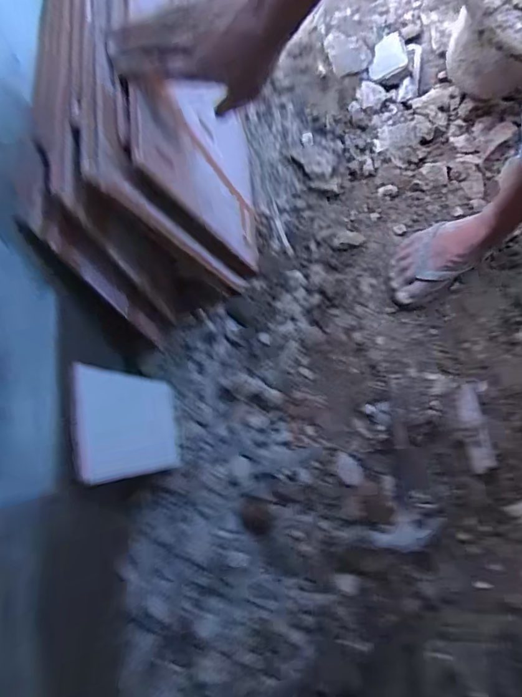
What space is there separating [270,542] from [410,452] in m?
0.281

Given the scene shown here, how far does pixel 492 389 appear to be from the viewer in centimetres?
81.0

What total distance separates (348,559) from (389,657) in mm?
150

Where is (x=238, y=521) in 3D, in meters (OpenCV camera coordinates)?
(-0.037, 0.290, 0.764)

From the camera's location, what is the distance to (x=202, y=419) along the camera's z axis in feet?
2.594

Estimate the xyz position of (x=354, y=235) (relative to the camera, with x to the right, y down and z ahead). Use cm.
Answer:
(17.4, -21.0, 85.0)

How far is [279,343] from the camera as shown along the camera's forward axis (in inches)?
31.97

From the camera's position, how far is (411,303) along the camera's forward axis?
814 mm

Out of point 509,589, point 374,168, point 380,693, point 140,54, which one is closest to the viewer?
point 140,54

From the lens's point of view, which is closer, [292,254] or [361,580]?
[361,580]

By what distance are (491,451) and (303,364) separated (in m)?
0.365

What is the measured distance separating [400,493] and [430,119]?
739 millimetres

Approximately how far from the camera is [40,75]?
44.9 centimetres

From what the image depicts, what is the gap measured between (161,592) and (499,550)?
575 millimetres

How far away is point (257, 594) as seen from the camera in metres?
0.744

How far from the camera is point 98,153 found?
473 millimetres

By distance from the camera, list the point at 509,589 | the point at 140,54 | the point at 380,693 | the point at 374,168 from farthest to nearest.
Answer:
the point at 374,168, the point at 509,589, the point at 380,693, the point at 140,54

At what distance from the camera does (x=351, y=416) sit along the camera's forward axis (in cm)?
79.4

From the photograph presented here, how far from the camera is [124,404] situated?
24.57 inches

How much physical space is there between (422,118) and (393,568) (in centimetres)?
86.0

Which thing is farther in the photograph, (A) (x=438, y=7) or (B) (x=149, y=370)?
(A) (x=438, y=7)

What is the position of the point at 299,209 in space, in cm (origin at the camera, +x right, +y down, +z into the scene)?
(7.5, -26.5, 87.2)

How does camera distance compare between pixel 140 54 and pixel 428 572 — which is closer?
pixel 140 54
